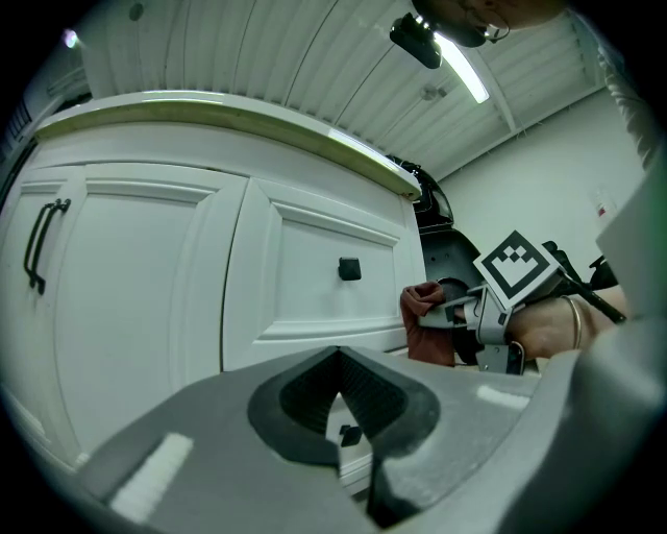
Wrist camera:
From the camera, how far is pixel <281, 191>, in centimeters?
Close to 19.0 centimeters.
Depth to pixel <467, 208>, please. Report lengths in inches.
Pixel <467, 208> sits about 75.8 inches away.
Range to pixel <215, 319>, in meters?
Looks like 0.126 meters.
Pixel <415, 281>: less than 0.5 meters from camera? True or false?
true
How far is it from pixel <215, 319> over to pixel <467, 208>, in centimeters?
Around 299.8 centimeters.
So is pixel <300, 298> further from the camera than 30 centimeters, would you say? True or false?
false
